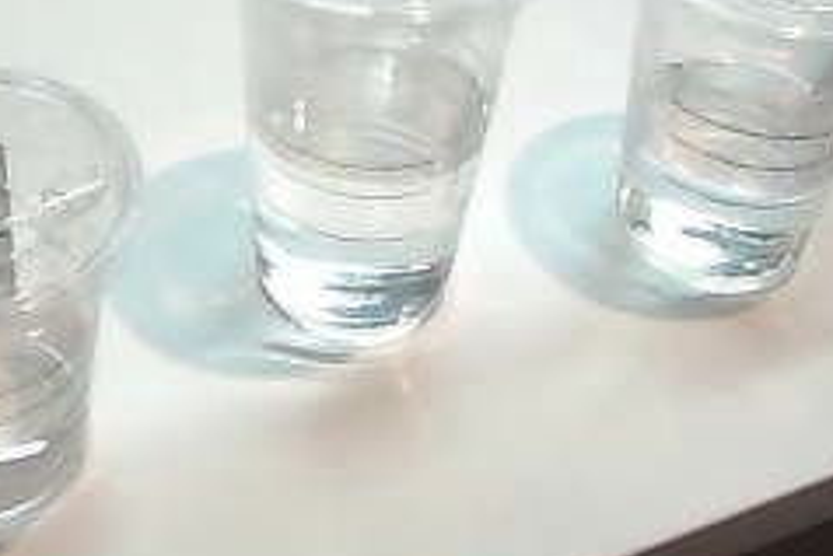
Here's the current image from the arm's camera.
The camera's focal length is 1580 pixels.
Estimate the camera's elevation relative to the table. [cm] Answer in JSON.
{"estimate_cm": 39.3}
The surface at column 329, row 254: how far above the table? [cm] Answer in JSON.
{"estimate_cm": 4.2}
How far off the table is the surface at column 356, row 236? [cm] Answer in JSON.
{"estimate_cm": 5.1}
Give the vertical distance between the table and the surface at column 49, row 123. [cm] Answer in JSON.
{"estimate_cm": 10.6}
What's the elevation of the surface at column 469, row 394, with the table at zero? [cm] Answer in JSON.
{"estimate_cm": 0.0}
